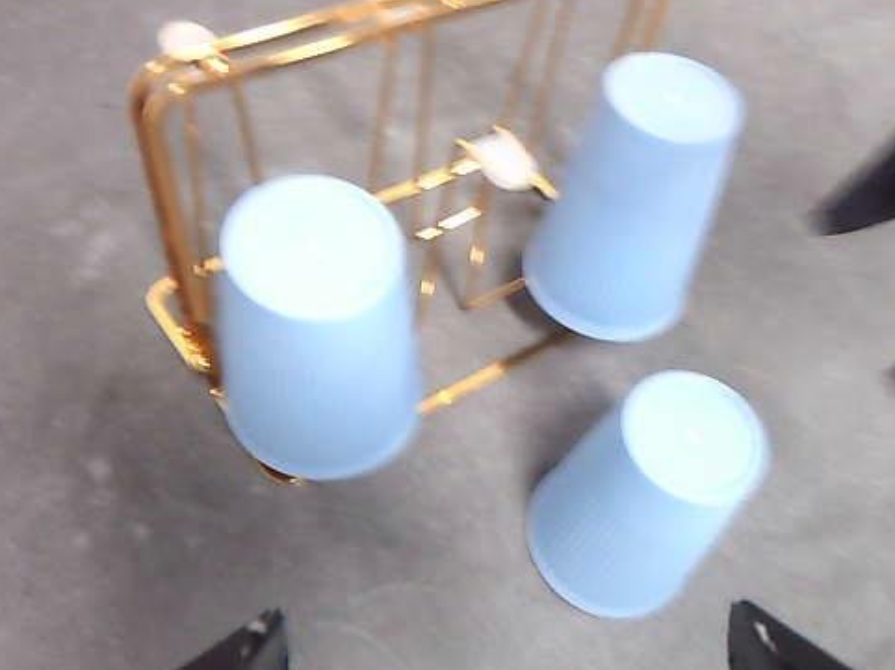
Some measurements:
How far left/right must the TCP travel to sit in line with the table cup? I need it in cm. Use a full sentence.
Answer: The left/right displacement of the table cup relative to the tool tip is 4.9 centimeters to the right.
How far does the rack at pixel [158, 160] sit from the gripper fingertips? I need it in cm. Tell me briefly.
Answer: The rack lies roughly 23.0 centimeters from the fingertips.
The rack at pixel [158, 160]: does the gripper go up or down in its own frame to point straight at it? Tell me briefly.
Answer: Shift up.
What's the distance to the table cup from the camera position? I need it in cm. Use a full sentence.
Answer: The distance between the lens and the table cup is 30.6 centimeters.
